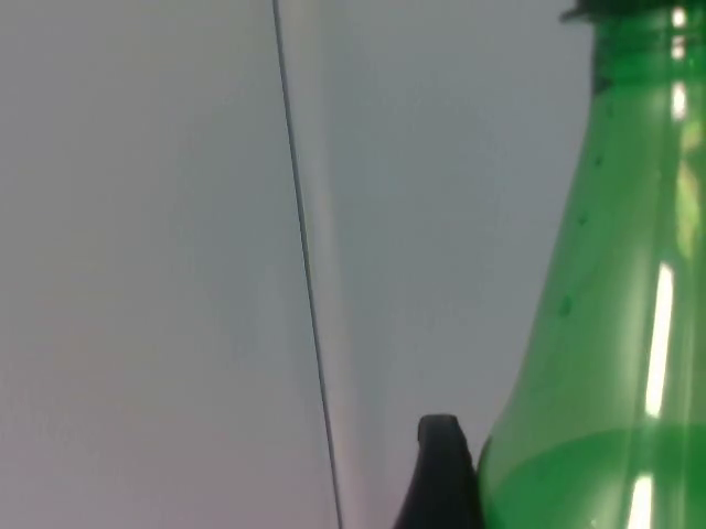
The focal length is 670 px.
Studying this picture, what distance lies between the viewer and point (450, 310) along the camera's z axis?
0.413 m

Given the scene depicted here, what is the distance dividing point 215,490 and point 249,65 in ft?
0.772

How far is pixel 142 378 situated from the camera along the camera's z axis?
13.78 inches

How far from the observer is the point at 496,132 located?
14.88 inches

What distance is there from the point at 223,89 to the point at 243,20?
40 millimetres

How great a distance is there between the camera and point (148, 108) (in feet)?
1.135

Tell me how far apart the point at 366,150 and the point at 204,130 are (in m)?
0.094

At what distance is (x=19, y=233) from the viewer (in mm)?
315

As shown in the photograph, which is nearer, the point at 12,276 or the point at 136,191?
the point at 12,276

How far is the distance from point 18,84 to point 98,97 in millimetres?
36

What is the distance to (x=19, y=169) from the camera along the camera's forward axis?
12.33 inches

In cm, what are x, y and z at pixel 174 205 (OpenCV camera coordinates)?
(-9.6, -3.8, 35.7)

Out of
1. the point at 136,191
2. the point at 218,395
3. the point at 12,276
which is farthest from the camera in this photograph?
the point at 218,395

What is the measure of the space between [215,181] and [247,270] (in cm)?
5.3

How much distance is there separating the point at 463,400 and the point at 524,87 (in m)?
0.193

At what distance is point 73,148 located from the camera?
1.073 feet

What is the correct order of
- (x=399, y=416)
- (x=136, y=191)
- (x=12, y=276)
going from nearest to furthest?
(x=12, y=276)
(x=136, y=191)
(x=399, y=416)

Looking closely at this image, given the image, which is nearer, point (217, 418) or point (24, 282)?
point (24, 282)

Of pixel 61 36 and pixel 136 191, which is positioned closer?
pixel 61 36

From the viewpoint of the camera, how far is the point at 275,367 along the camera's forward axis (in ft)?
1.289

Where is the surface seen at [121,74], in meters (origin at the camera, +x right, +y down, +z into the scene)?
(-0.116, -0.100, 0.337)

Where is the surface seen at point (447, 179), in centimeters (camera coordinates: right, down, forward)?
(5.2, -5.7, 39.2)

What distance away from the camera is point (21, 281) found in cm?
31.6
